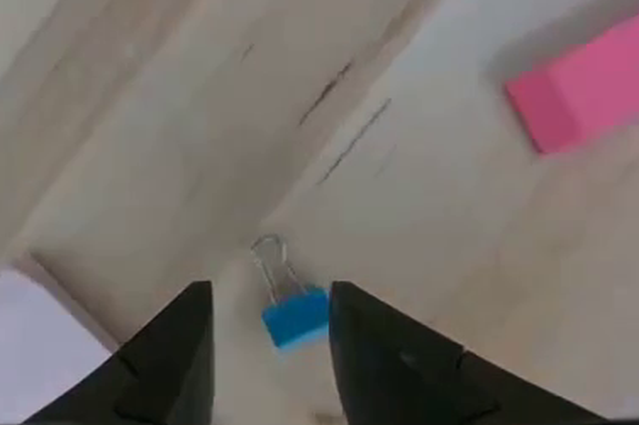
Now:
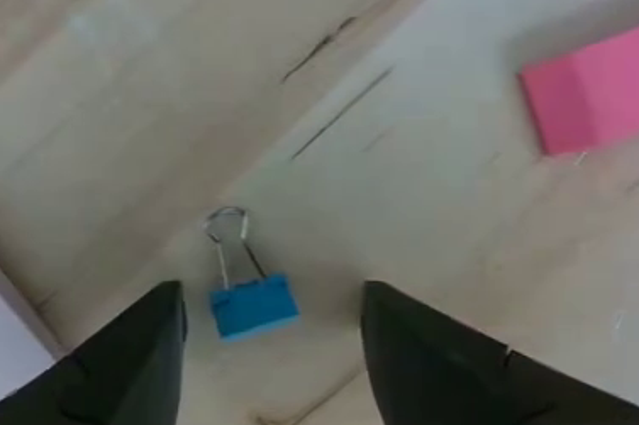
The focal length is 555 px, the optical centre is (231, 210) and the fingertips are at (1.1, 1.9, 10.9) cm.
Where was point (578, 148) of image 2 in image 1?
[565, 147]
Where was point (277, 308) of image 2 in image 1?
[316, 318]
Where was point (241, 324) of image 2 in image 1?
[289, 334]
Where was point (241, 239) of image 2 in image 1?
[282, 262]
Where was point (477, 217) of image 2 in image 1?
[484, 217]
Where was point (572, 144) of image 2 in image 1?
[559, 144]
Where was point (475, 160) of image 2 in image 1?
[476, 167]
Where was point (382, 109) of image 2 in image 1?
[387, 136]
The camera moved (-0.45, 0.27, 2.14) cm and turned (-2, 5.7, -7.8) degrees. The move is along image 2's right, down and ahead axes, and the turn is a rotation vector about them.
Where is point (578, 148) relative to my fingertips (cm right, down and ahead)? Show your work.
In image 1: (565, 147)
Lens distortion: small
Corrected for the turn = (565, 147) rotated by (2, -5.7, 7.8) degrees = (501, 171)
Disparity in x = 501 - 578 = -77 px
Pixels from centre = 501 - 231 = 270 px
Depth = (focal length * move right - pixels from centre * move ahead) / disparity = (555 * (-0.45) - 270 * 2.14) / (-77) = (-249.75 - 577.8) / (-77) = -827.55 / (-77) = 10.7 cm
Right of the camera = (x - centre x) * depth / focal length = (578 - 231) * 10.7 / 555 = 6.7 cm
Down from the camera = (y - centre y) * depth / focal length = (148 - 210) * 10.7 / 555 = -1.2 cm
Offset = (right, down, depth) - fingertips = (6.7, -1.2, 10.7) - (1.1, 1.9, 10.9) = (5.6, -3.1, -0.2) cm
Between the fingers? no
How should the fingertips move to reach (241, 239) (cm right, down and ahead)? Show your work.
In image 1: (282, 262)
Lens distortion: small
Corrected for the turn = (282, 262) rotated by (2, -5.7, 7.8) degrees = (221, 245)
Disparity in x = 221 - 241 = -20 px
Pixels from centre = 221 - 231 = -10 px
Depth = (focal length * move right - pixels from centre * move ahead) / disparity = (555 * (-0.45) - (-10) * 2.14) / (-20) = (-249.75 - (-21.4)) / (-20) = -228.35 / (-20) = 11.4 cm
Right of the camera = (x - centre x) * depth / focal length = (241 - 231) * 11.4 / 555 = 0.2 cm
Down from the camera = (y - centre y) * depth / focal length = (239 - 210) * 11.4 / 555 = 0.6 cm
Offset = (right, down, depth) - fingertips = (0.2, 0.6, 11.4) - (1.1, 1.9, 10.9) = (-0.9, -1.3, 0.5) cm
Between the fingers? maybe
